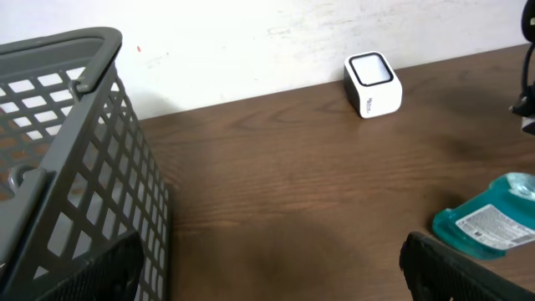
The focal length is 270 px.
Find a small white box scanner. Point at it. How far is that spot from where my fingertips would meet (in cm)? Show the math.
Where the fingertips would meet: pixel (266, 246), depth ≈ 9.5 cm
Small white box scanner: pixel (372, 84), depth ≈ 53.3 cm
Forward = object depth − fingertip depth = 53.3 − 9.5 = 43.8 cm
Right of the fingertips ≈ 20.3 cm
Down from the fingertips ≈ -16.3 cm
Straight-line distance = √(forward² + right² + down²) = √(43.8² + 20.3² + (-16.3)²) = 51.0 cm
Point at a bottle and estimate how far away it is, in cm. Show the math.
Location: (487, 226)
Edge pixels: (479, 195), (507, 249)
Span in the image = √((507 − 479)² + (249 − 195)²) = 61 px
True span ≈ 7.2 cm
Depth = focal length × true span ÷ span in the image = 270 × 7.2 ÷ 61 = 31.9 cm
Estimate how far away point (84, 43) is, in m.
0.309
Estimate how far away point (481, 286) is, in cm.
6.0
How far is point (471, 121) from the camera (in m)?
0.512
